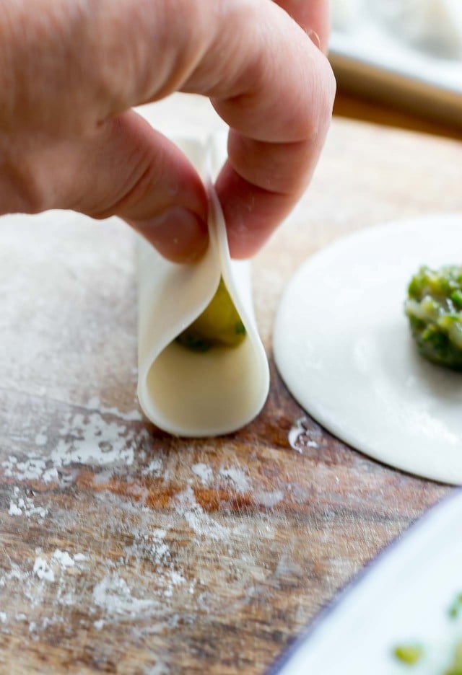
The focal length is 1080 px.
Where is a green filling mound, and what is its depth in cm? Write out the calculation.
Location: (215, 325)
Edge pixels: (192, 350), (233, 304)
Size in pixels = √((233 - 192)² + (350 - 304)²) = 62 px
Physical size ≈ 1.3 cm
Distance from the camera = focal length × physical size / size in pixels = 1080 × 1.3 / 62 = 22.6 cm
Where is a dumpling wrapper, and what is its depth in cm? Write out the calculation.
Location: (175, 309)
Edge pixels: (194, 140), (198, 435)
Size in pixels = √((198 - 194)² + (435 - 140)²) = 295 px
Physical size ≈ 6.0 cm
Distance from the camera = focal length × physical size / size in pixels = 1080 × 6.0 / 295 = 22.0 cm
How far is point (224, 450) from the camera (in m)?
0.213
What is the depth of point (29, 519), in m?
0.200
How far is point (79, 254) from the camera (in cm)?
26.0
